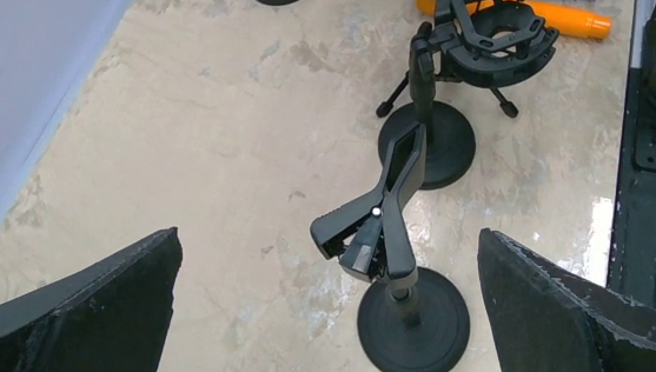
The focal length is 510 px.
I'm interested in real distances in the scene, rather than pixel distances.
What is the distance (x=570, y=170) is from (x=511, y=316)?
47.4cm

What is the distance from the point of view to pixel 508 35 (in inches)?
14.65

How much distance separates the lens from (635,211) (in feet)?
1.64

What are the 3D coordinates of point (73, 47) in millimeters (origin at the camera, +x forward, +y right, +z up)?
(736, -367, 200)

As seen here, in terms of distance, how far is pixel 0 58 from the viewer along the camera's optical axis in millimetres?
645

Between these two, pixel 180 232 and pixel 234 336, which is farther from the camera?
pixel 180 232

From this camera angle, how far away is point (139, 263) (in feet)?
0.40

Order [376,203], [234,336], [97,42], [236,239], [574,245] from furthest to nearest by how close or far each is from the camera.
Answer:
[97,42], [236,239], [234,336], [574,245], [376,203]

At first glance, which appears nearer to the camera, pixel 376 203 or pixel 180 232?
pixel 376 203

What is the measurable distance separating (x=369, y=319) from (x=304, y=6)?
0.44 metres

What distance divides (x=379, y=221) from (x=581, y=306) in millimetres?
151

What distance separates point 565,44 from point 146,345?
61.1 centimetres

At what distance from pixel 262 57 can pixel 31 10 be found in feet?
1.01

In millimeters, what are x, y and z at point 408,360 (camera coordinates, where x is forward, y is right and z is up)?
(485, 76, -165)

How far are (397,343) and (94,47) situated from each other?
603 mm

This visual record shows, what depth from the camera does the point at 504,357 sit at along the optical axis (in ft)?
0.40

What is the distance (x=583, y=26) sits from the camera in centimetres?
56.9

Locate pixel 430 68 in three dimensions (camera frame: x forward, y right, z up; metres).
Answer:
(0.412, 0.085, 0.097)

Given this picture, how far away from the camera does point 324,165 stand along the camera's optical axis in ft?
1.96

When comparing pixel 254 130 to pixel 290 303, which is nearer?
pixel 290 303

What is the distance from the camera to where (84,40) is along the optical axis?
748mm

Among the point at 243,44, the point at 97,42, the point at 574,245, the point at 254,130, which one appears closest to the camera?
the point at 574,245

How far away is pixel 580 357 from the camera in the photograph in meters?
0.08
